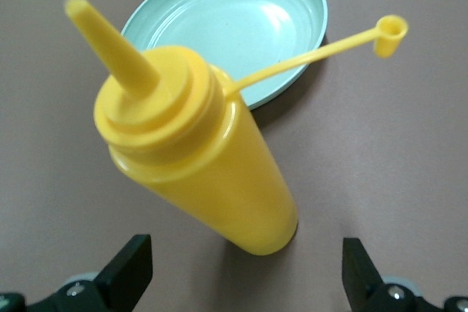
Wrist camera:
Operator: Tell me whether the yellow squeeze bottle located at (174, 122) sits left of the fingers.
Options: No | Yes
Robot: Yes
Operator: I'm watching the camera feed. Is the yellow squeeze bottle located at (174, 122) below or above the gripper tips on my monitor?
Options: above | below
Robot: above
